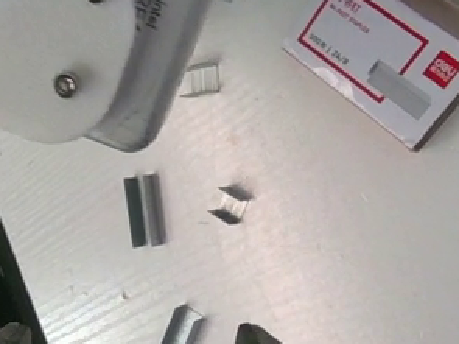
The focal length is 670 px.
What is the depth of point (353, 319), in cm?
27.8
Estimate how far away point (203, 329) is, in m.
0.33
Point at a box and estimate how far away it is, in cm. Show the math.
Position in the image: (392, 61)
Endpoints: (315, 0), (451, 106)
Size in pixels = sqrt((451 - 315)^2 + (106 - 0)^2) = 172 px
Physical size: about 6.6 cm
Distance = focal length * physical size / size in pixels = 670 * 6.6 / 172 = 25.7 cm
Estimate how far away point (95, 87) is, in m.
0.14
